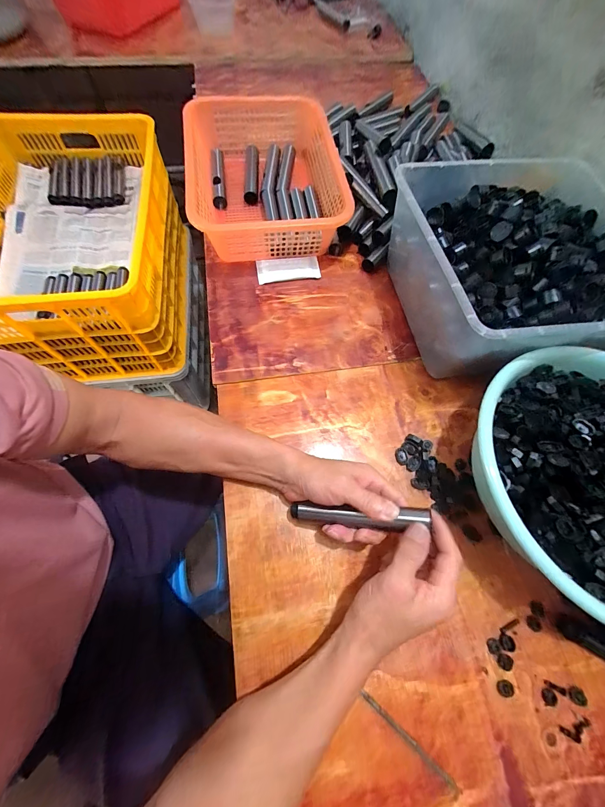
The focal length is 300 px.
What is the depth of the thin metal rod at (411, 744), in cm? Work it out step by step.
Edges: (364, 690), (458, 793)
Physical size ≈ 13.7 cm
Size in pixels = √((458 − 364)² + (793 − 690)²) = 139 px
Depth = focal length × physical size ÷ size in pixels = 300 × 13.7 ÷ 139 = 29.6 cm
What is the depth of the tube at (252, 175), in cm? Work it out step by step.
Edges: (253, 145), (250, 206)
Physical size ≈ 12.0 cm
Size in pixels = √((253 − 250)² + (206 − 145)²) = 61 px
Depth = focal length × physical size ÷ size in pixels = 300 × 12.0 ÷ 61 = 59.0 cm
